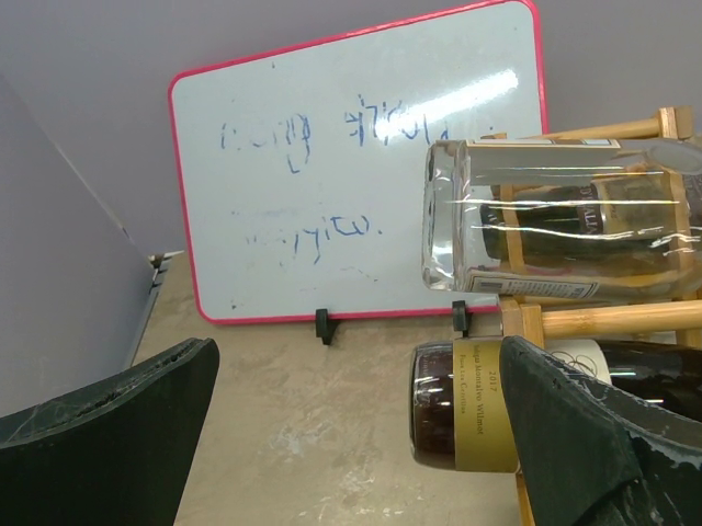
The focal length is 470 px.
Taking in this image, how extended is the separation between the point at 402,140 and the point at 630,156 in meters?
0.274

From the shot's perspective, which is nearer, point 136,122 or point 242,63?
point 242,63

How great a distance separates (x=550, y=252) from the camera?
23.1cm

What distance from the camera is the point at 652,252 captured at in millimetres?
226

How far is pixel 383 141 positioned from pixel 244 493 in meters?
0.366

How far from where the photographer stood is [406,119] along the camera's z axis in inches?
18.74

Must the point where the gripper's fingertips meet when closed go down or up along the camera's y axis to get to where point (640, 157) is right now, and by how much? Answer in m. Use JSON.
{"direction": "up", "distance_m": 0.080}

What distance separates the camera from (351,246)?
511mm

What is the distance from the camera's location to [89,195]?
2.215 ft

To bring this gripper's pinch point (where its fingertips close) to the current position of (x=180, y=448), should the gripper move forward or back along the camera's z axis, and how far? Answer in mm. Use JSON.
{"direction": "back", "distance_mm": 25}

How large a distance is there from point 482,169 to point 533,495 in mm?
164

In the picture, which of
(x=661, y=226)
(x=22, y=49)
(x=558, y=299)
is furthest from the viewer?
(x=22, y=49)

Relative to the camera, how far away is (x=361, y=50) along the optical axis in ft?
1.587

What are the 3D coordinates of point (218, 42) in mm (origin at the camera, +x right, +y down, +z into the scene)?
(-150, -252, 548)

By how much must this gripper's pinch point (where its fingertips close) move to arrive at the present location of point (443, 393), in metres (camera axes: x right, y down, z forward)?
(0.048, 0.044, 0.100)

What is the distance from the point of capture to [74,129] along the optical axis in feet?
2.038

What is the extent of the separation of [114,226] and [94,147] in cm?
12.3

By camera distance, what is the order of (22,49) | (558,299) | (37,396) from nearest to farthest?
(558,299) → (37,396) → (22,49)

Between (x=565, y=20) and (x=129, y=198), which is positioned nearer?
(x=565, y=20)

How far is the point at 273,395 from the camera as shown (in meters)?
0.506

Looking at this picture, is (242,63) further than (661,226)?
Yes

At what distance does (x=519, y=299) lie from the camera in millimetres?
250

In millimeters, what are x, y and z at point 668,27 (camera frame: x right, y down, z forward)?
(378, -280, 535)

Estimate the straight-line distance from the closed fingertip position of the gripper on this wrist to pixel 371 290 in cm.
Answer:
36.1

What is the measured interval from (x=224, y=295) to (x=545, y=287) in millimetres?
417

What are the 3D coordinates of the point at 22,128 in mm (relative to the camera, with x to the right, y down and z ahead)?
(-390, -160, 583)

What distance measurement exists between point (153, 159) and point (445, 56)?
1.353 feet
